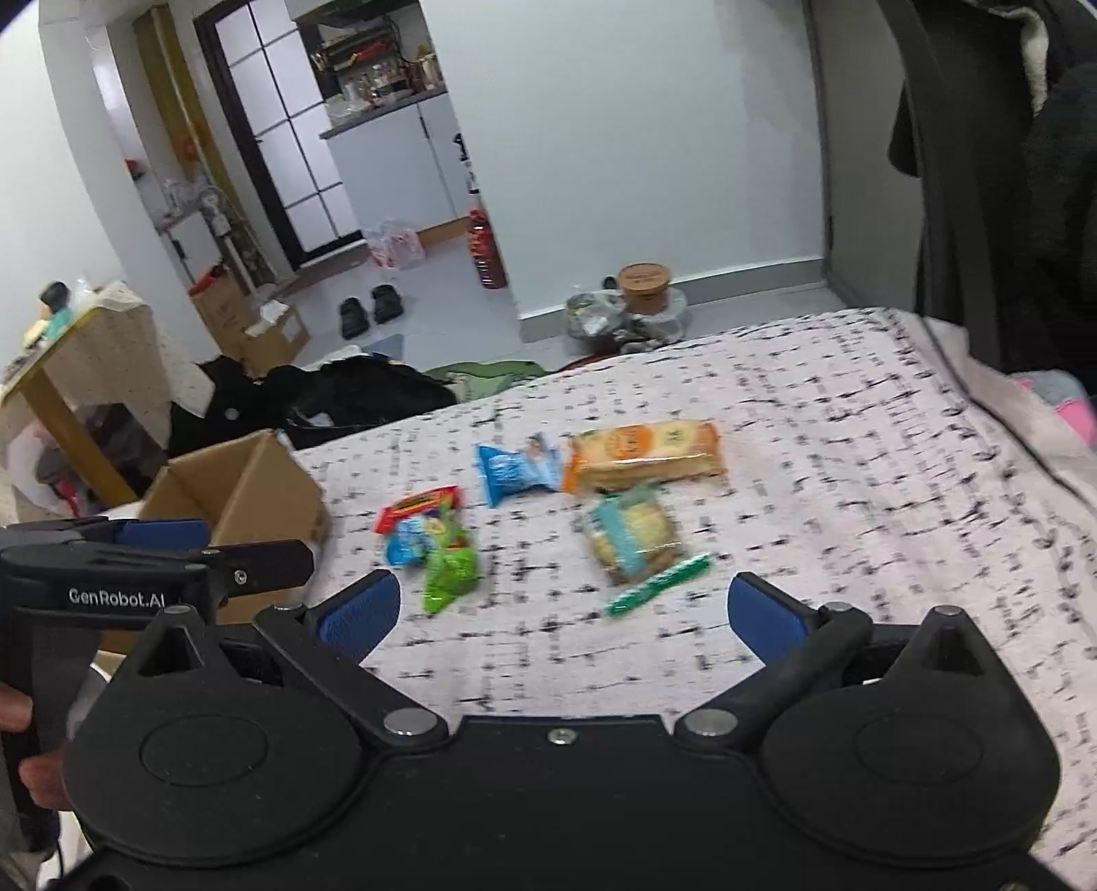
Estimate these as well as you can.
1. For my depth test, please say which of the cardboard box at (275, 345) and the patterned cloth at (877, 493) is the farther object.
The cardboard box.
2. Longest side of the orange biscuit pack — how long, in centimeters?
10.0cm.
3. Estimate the real-world distance between the patterned cloth at (877, 493) and the orange biscuit pack at (615, 459). Answer in centimeters.
17.2cm.
